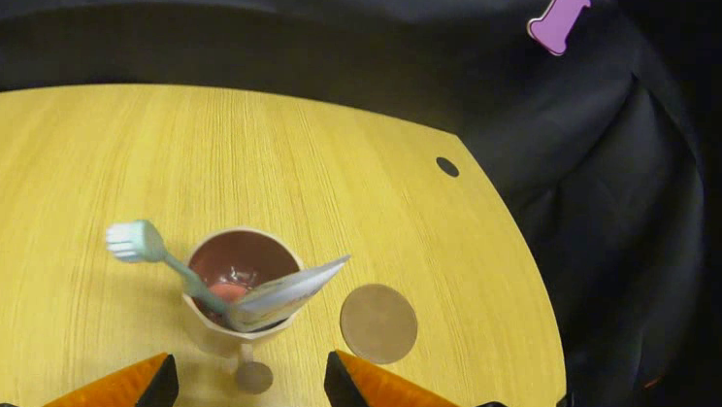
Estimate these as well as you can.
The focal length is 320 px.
Please report the distance between the lens and point (137, 66).

34.8 centimeters

So how far away from us is point (279, 178) in this picture?

36.4 centimeters

What distance separates point (137, 66) from point (285, 172)?

31.3 centimeters

Report the point-to-point distance between point (311, 104) and point (241, 53).

16.1 centimeters

How far from the camera would you say point (285, 172) is?

37.6 centimeters

How far apart are point (279, 178) and point (101, 312) in real space, point to point?

25.9 centimeters

